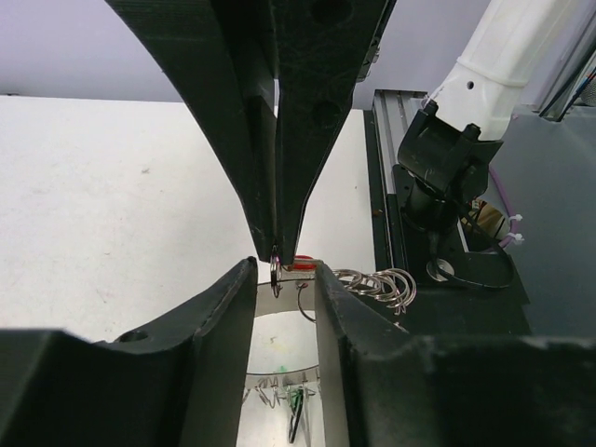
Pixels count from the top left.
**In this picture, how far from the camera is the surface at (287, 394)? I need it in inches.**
12.9

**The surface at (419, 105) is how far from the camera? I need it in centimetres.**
63.1

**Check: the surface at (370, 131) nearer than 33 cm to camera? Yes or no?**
No

